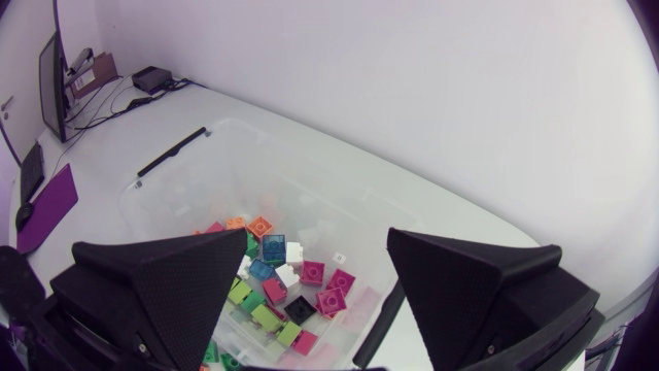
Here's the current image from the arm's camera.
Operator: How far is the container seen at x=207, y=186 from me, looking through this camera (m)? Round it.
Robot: Roughly 0.30 m
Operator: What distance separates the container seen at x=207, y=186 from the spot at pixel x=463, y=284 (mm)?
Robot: Roughly 321 mm
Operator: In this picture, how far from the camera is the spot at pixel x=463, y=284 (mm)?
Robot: Roughly 54 mm
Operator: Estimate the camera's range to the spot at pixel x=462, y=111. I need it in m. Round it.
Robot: Roughly 0.38 m
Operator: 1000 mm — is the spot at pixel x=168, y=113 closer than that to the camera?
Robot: Yes
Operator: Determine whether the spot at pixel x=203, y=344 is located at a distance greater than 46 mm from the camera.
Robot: Yes
